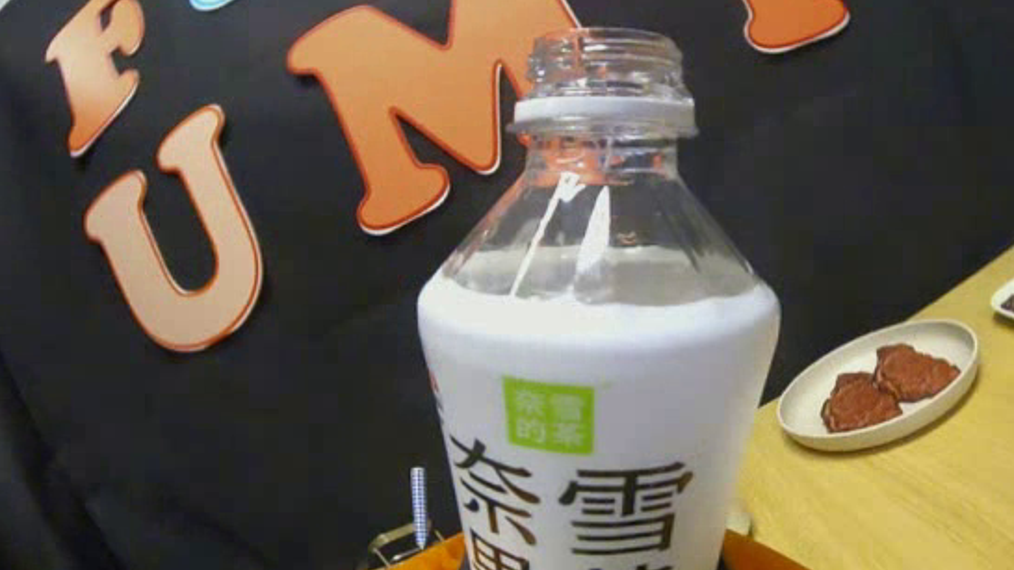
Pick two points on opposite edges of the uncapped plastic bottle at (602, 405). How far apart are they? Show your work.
Physical span ≈ 5.0 cm
Edge pixels: (442, 435), (765, 375)
Apparent span = sqrt((765 - 442)^2 + (435 - 375)^2) = 329 px
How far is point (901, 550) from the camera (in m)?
0.297
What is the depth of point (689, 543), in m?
0.092
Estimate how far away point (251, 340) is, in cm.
63.6
